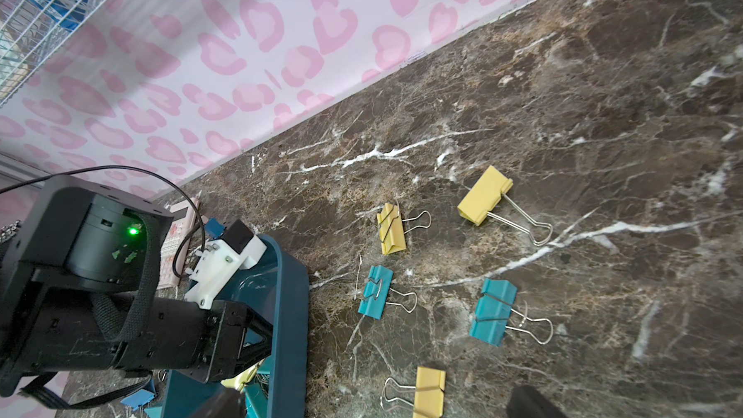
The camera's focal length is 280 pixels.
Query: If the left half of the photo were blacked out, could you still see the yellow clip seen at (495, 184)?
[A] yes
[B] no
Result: A
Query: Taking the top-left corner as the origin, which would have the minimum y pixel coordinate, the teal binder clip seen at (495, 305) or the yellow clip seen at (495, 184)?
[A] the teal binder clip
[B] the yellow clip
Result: B
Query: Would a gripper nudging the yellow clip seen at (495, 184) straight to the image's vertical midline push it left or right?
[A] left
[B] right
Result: A
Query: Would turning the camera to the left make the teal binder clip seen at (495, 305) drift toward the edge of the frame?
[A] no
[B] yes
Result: B
